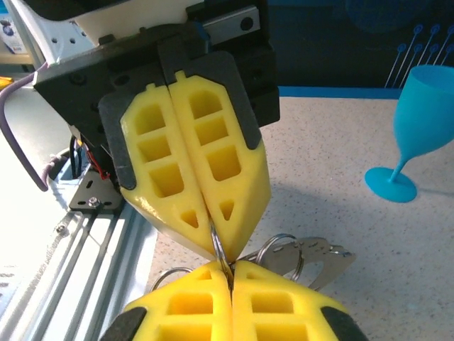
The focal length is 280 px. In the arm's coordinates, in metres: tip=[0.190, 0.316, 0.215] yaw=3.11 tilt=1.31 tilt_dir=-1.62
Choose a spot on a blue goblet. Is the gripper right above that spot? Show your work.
Blue goblet: at (424, 109)
Spot straight below the gripper: (232, 276)
Offset right in the picture ≈ 0.222 m
Offset up in the picture ≈ 0.231 m
Picture right, in the arm's axes = (cos(yaw), sin(yaw)) = (cos(3.11), sin(3.11)) = (-1.000, 0.032)
Picture up, in the arm's axes = (-sin(yaw), cos(yaw)) = (-0.032, -1.000)
Move = offset right · picture right + offset up · picture up = 0.222 · (-1.000, 0.032) + 0.231 · (-0.032, -1.000) = (-0.229, -0.224) m
New position = tip + move = (0.190, 0.316) + (-0.229, -0.224) = (-0.039, 0.092) m
Distance to move = √((-0.229)² + (-0.224)²) = 0.320 m
Lined up (within 0.02 m)? 0.320 ≥ 0.02, so no
